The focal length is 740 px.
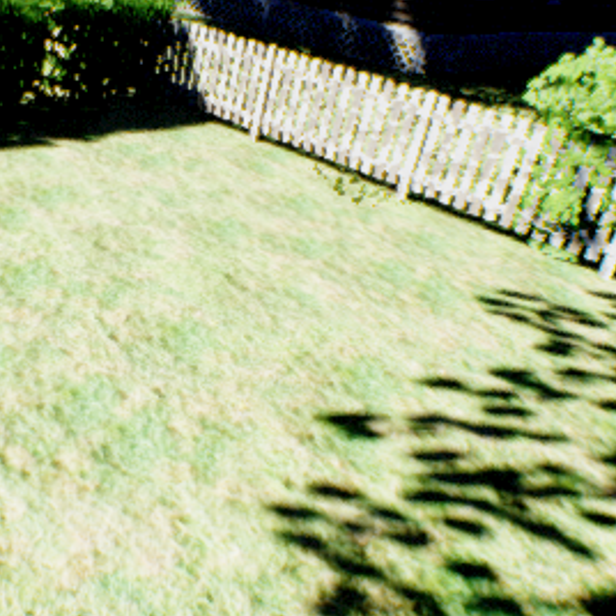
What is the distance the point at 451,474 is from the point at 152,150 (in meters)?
6.33

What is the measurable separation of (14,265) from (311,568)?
3.65m

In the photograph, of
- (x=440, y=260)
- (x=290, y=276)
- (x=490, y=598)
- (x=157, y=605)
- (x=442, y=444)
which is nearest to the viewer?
(x=157, y=605)

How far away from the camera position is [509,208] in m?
9.32

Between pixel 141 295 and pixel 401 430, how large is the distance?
234 cm

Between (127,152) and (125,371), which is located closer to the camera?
(125,371)

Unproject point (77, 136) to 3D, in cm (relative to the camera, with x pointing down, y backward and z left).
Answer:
(-236, -954, 316)

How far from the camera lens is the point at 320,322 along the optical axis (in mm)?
6502

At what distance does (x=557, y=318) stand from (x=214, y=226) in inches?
135

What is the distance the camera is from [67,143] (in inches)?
362

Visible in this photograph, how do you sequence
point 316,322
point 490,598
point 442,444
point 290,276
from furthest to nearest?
point 290,276
point 316,322
point 442,444
point 490,598

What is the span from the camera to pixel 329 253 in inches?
311

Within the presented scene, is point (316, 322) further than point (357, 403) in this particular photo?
Yes

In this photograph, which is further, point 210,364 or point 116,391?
point 210,364

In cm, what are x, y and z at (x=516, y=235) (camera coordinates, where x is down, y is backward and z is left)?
(-92, -974, -241)

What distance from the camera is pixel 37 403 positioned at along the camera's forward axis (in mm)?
4561

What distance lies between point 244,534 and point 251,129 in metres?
8.01

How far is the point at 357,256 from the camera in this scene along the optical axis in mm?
8013

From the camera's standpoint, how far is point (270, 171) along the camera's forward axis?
393 inches

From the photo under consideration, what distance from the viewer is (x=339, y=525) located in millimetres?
4415

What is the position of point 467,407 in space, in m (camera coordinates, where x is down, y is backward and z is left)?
(0.71, -5.90, -1.10)

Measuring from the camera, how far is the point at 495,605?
4.24 m

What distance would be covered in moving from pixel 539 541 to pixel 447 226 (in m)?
5.27
